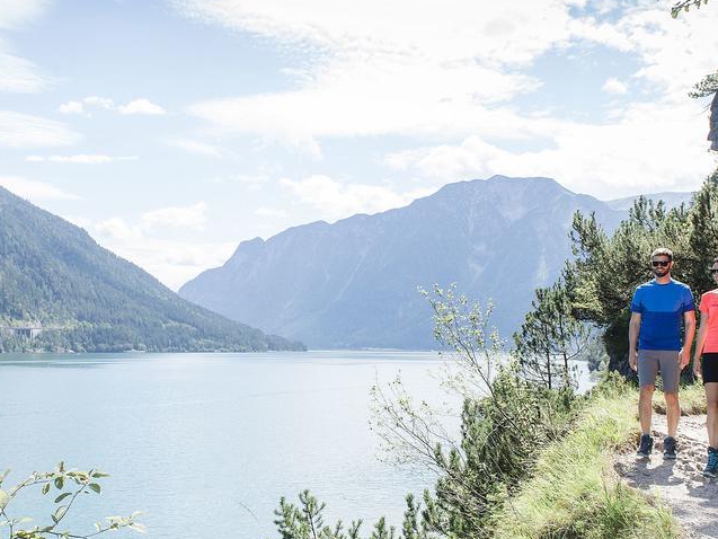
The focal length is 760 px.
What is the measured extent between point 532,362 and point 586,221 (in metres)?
6.86

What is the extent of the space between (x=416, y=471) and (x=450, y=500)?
135 cm

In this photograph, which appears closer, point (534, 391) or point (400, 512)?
point (534, 391)

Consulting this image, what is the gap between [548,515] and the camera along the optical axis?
7.64 m

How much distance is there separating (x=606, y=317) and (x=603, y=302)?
0.36 m

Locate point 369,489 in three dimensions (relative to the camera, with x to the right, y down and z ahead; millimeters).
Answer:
(439, 10802, 37141)

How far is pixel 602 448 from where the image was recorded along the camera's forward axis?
958cm

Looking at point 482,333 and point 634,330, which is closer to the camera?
point 634,330

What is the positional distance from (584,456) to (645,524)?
251 cm

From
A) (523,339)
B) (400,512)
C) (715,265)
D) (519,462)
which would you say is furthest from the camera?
(400,512)

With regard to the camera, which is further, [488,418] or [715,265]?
[488,418]

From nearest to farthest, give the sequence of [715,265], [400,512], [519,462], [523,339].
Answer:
1. [715,265]
2. [519,462]
3. [523,339]
4. [400,512]

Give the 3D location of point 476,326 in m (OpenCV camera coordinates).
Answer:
(1.80, 0.90, 12.00)

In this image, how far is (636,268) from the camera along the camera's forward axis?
17761 mm

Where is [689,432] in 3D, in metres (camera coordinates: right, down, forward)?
(4.34, 2.17, 10.33)

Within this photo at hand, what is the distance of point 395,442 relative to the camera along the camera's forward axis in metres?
11.9

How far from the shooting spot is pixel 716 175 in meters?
19.7

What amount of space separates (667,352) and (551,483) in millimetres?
1976

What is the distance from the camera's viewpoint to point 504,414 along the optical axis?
468 inches

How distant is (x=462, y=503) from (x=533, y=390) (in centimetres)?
223

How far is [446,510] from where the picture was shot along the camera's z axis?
11840 millimetres

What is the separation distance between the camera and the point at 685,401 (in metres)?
12.4

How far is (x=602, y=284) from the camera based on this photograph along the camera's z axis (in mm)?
18376
